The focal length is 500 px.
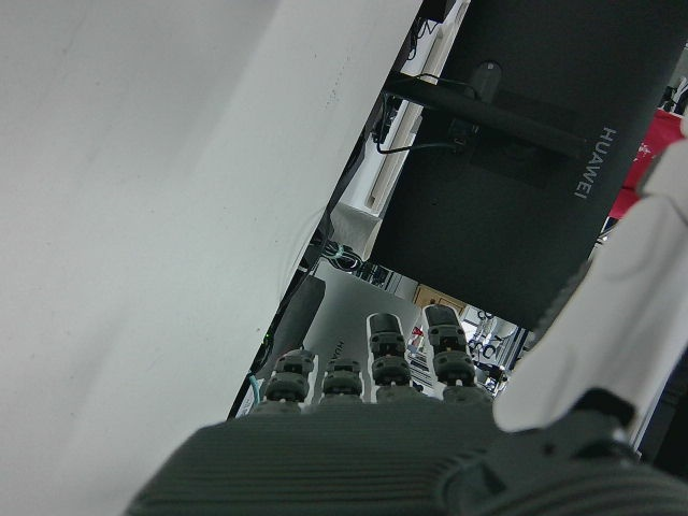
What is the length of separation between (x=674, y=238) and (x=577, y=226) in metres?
0.701

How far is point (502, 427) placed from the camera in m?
0.093

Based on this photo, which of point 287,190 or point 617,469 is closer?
point 617,469

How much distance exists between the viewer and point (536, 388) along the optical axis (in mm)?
91

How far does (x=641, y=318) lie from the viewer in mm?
88

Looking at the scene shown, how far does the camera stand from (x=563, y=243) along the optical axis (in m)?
0.739

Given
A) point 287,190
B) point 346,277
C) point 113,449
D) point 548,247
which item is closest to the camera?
point 113,449

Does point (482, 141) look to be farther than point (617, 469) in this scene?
Yes

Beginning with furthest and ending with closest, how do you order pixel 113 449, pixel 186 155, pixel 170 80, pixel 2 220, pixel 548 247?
pixel 548 247
pixel 113 449
pixel 186 155
pixel 170 80
pixel 2 220

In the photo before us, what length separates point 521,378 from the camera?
0.094m

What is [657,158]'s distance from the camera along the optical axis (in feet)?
0.338

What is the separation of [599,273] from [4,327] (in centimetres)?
26.5

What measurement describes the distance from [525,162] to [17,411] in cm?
69.7

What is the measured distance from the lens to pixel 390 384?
0.668 ft

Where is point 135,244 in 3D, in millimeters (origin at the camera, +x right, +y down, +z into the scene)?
(-130, -11, 310)

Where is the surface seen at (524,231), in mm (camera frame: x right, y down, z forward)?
(271, -46, 756)

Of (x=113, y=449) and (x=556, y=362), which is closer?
(x=556, y=362)

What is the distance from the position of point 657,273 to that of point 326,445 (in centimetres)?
6.8

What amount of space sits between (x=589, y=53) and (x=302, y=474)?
80.3 cm

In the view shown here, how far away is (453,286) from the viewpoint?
0.797 metres

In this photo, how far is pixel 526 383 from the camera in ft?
0.304

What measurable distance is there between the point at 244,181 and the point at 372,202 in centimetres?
75.3

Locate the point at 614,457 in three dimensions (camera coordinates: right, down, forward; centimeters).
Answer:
(4.2, 3.1, 7.7)
